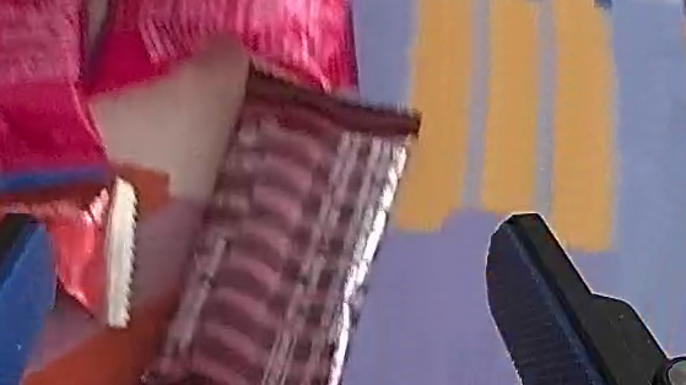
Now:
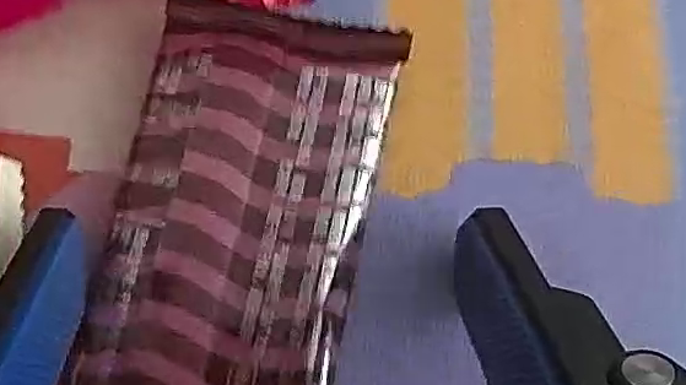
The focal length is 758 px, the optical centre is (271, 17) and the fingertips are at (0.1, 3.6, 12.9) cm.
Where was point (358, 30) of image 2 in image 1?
[384, 110]
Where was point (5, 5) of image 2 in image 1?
[126, 69]
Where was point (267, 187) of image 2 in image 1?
[312, 215]
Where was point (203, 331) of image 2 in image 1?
[259, 311]
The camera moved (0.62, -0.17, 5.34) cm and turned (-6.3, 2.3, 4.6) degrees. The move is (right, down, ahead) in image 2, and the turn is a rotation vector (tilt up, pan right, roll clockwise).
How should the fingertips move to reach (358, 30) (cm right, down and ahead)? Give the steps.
In image 1: (384, 110)
Lens distortion: too large to triangulate
Depth ≈ 13.3 cm
Right of the camera = (x - centre x) × depth / focal length = (358 - 271) × 13.3 / 758 = 1.5 cm
Down from the camera = (y - centre y) × depth / focal length = (30 - 17) × 13.3 / 758 = 0.2 cm
Offset = (right, down, depth) - fingertips = (1.5, 0.2, 13.3) - (0.1, 3.6, 12.9) = (1.4, -3.4, 0.4) cm
Would closing now pinch that exact spot? no
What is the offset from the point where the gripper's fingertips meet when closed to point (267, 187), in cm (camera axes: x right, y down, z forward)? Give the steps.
In image 1: (312, 215)
Lens distortion: too large to triangulate
Depth ≈ 12.1 cm
Right of the camera = (x - centre x) × depth / focal length = (267 - 271) × 12.1 / 758 = -0.1 cm
Down from the camera = (y - centre y) × depth / focal length = (187 - 17) × 12.1 / 758 = 2.7 cm
Offset = (right, down, depth) - fingertips = (-0.1, 2.7, 12.1) - (0.1, 3.6, 12.9) = (-0.2, -0.9, -0.8) cm
Would closing now pinch that exact spot? maybe
